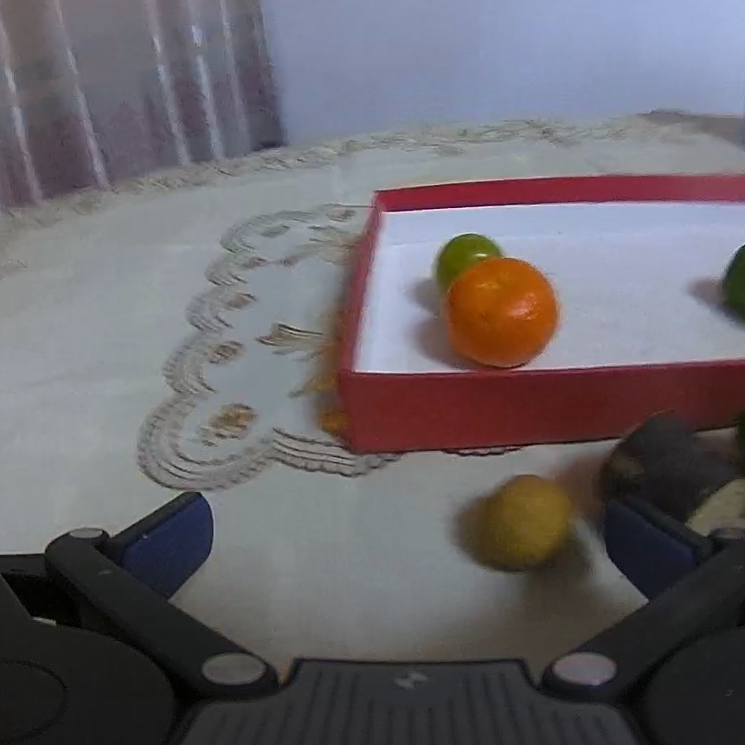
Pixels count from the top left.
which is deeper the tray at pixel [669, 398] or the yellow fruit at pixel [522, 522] tray
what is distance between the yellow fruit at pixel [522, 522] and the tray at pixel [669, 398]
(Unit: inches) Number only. 2.9
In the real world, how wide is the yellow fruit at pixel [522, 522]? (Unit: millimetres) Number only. 24
